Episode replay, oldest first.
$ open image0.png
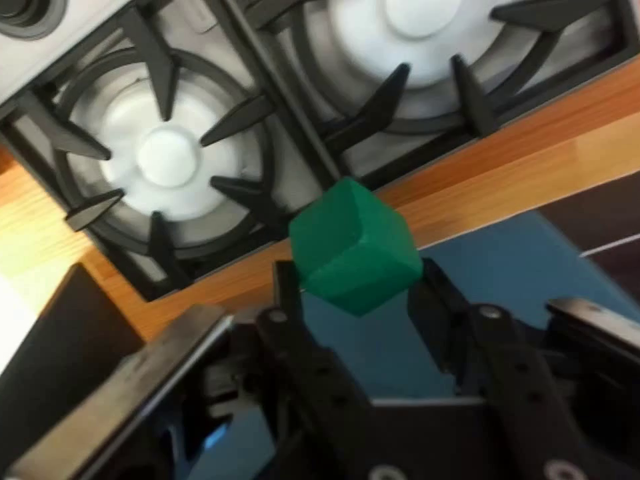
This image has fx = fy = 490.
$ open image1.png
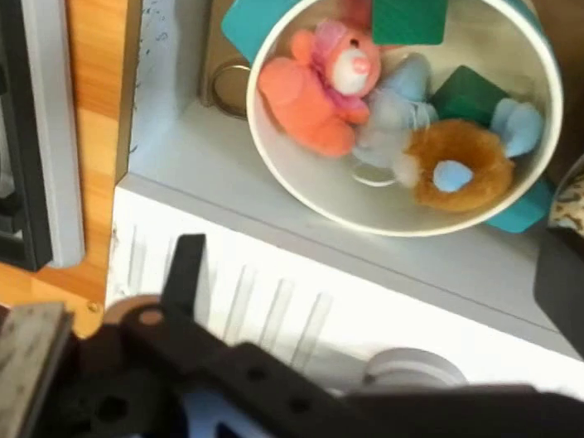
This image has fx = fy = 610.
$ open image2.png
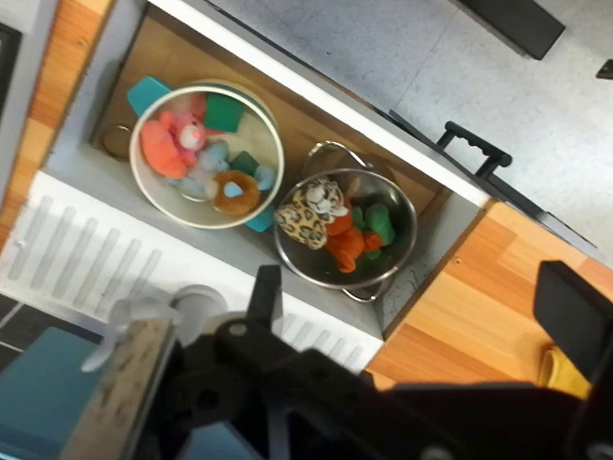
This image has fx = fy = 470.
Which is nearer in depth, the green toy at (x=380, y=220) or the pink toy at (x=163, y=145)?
The pink toy.
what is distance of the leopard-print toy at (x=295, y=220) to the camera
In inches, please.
Roughly 16.1 inches.
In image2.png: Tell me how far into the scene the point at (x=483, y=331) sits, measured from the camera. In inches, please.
Roughly 16.8 inches.
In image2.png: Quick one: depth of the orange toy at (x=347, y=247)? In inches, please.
Roughly 17.2 inches.
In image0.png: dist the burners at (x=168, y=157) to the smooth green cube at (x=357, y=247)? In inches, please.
Roughly 5.6 inches.
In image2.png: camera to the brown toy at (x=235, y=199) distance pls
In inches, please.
Roughly 15.9 inches.
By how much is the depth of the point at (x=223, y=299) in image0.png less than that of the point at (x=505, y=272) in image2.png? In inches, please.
3.3 inches.
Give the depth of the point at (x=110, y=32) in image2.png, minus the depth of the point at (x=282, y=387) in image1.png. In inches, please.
10.2 inches.
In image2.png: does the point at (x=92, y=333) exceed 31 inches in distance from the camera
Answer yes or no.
No.
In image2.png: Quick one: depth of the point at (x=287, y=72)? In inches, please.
Roughly 14.0 inches.
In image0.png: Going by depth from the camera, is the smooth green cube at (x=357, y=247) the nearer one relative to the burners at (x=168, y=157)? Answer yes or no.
Yes.
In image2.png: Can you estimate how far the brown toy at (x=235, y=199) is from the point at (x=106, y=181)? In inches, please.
Roughly 4.2 inches.
